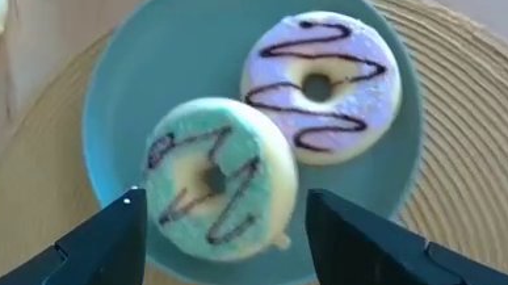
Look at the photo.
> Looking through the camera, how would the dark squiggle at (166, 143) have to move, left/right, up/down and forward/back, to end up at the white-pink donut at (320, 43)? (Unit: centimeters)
Right by 8.0 cm / up by 5.2 cm / forward by 0.6 cm
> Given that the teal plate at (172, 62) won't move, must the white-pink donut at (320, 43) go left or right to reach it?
Left
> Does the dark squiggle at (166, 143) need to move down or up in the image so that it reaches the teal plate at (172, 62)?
Up
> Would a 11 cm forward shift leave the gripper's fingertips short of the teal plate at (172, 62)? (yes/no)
Yes
